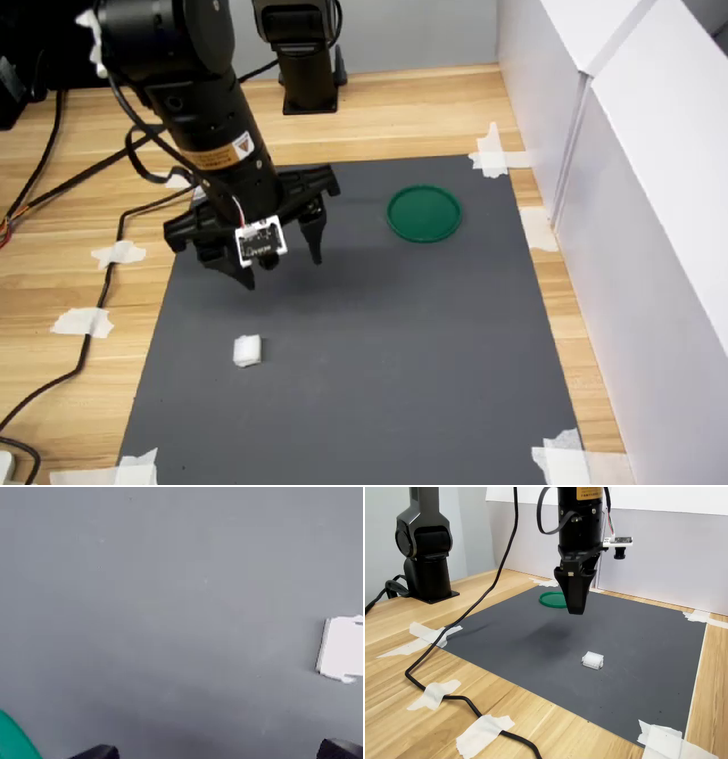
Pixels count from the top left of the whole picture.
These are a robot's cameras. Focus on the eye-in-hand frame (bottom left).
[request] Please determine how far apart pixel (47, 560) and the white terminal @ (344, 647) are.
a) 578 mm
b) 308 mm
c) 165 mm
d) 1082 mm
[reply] c) 165 mm
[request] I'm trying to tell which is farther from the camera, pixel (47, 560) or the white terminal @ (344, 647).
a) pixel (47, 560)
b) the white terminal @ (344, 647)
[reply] a) pixel (47, 560)
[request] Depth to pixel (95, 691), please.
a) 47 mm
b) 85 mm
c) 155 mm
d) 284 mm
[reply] c) 155 mm
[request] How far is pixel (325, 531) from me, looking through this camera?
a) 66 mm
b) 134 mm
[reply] b) 134 mm
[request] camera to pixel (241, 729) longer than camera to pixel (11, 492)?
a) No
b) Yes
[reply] a) No
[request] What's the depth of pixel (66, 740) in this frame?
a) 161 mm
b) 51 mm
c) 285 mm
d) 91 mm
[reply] a) 161 mm
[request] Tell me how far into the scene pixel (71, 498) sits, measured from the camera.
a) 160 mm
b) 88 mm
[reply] a) 160 mm
